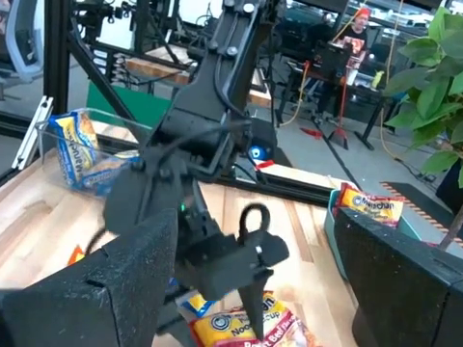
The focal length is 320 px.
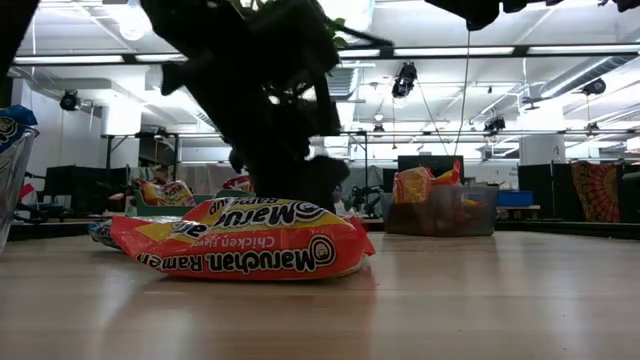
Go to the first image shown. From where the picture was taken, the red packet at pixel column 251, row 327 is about 346 millimeters away.
